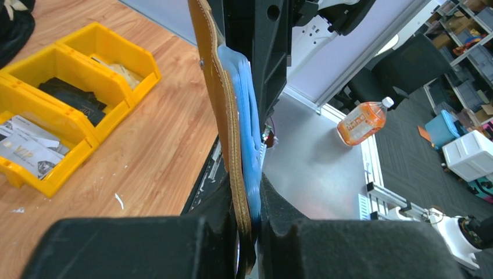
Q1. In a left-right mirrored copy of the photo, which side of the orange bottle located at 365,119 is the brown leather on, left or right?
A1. right

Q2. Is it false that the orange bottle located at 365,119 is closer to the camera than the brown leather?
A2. yes

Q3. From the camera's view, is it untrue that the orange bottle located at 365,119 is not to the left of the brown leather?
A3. no

